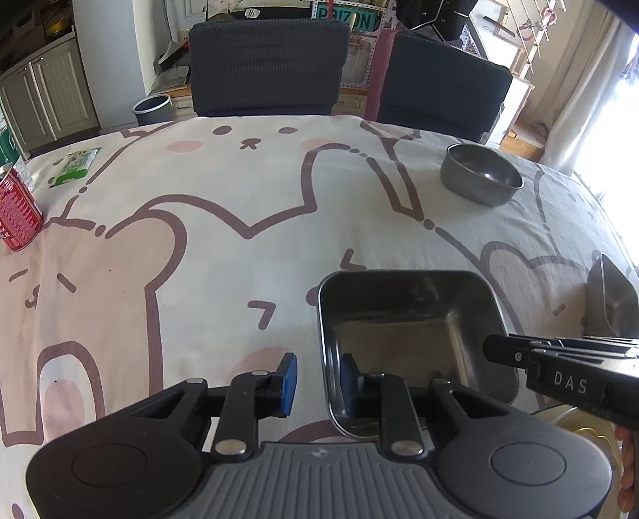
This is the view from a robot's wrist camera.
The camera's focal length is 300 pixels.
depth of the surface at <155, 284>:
22 cm
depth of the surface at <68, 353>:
18 cm
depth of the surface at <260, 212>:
27 cm
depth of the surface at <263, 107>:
66 cm
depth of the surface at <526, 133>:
184 cm
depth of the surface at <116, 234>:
24 cm
